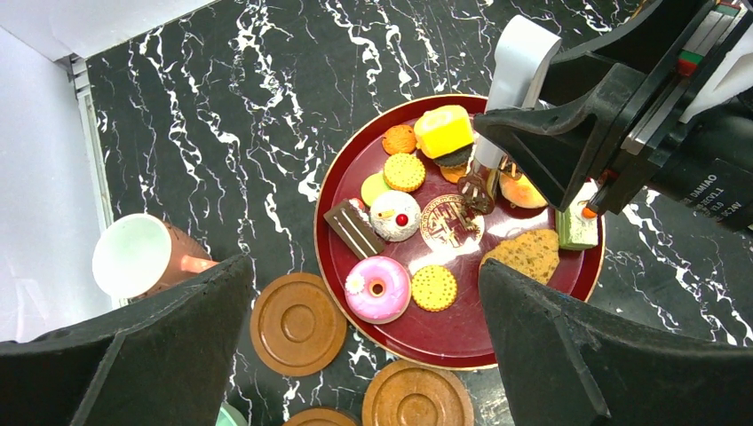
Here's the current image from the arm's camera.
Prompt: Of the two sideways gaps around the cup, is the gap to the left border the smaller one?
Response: yes

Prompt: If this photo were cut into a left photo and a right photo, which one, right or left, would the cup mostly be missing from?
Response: right

